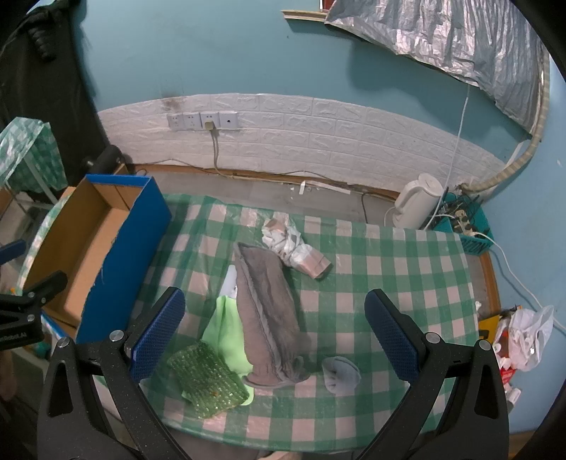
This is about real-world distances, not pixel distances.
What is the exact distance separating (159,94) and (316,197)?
844 millimetres

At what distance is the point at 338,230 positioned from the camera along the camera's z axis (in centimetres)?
39.3

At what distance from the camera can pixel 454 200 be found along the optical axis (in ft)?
2.644

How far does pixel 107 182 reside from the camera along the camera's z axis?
356 mm

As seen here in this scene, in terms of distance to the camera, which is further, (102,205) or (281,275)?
(102,205)

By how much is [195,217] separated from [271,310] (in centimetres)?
24.2

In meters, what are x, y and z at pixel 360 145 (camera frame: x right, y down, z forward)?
(0.347, -0.334, 0.785)

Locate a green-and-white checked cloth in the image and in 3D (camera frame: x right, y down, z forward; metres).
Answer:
(389, 276), at (0.213, 0.087, 0.356)

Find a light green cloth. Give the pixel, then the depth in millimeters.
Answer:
(226, 336), 255 millimeters

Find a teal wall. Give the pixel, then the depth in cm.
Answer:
[248, 53], 55.8 cm

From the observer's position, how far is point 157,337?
0.245 ft

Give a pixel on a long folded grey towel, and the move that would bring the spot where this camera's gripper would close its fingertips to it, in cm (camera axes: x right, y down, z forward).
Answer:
[269,311], offset (-0.7, 6.5, 12.6)

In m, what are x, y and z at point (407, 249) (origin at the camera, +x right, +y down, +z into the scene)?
(0.265, 0.040, 0.376)

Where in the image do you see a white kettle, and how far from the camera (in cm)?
(417, 205), 71.5 cm

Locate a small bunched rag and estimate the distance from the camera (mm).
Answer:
(341,375), 234 mm

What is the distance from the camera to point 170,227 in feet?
1.333

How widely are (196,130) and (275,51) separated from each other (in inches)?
19.02

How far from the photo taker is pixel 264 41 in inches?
20.25

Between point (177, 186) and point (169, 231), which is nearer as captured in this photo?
point (169, 231)

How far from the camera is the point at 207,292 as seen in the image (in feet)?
1.064

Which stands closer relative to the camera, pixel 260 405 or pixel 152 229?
pixel 260 405

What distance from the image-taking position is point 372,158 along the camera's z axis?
2.685ft

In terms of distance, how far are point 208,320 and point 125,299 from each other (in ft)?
0.483
